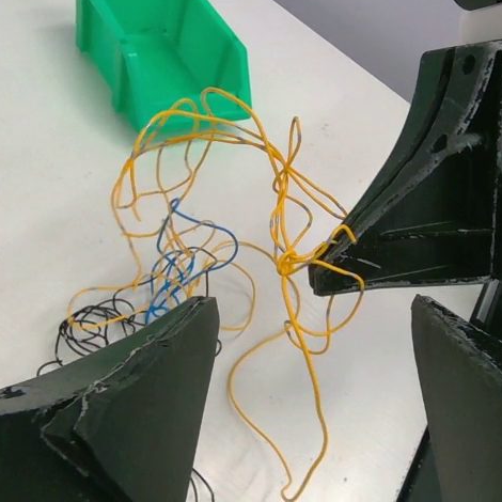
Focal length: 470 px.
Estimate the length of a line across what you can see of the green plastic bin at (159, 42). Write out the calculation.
Physical size ≈ 15.3 cm
Opposite edges: (92, 59), (247, 59)
Size in the image = 247 - 92 = 155 px
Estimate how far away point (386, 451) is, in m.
0.36
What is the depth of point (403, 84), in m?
0.73
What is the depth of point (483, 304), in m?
0.50
